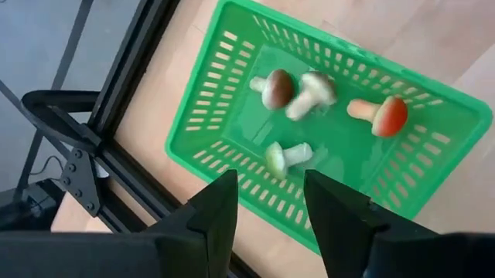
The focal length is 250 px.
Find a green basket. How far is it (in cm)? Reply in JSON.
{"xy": [396, 168], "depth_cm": 16.4}
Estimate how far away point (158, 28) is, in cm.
22.0
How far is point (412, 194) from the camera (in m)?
0.133
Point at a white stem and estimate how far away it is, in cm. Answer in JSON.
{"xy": [298, 154], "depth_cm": 18.6}
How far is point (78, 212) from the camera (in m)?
0.300
